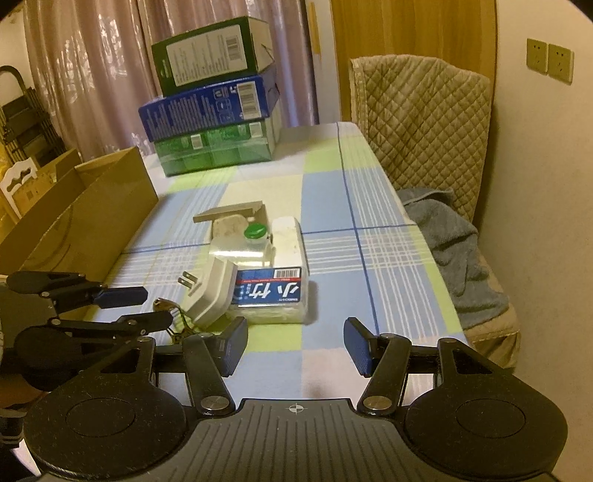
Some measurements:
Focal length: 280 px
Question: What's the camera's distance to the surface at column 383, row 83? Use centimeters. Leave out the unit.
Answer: 56.1

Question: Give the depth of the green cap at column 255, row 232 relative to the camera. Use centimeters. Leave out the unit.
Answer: 34.4

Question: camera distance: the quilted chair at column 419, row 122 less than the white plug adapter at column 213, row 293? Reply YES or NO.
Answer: NO.

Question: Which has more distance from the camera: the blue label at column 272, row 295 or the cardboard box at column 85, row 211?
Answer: cardboard box

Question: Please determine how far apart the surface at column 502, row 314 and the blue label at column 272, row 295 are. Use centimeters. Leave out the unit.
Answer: 62.2

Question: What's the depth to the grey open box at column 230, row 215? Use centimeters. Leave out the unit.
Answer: 36.5

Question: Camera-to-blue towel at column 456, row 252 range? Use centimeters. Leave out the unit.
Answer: 62.5

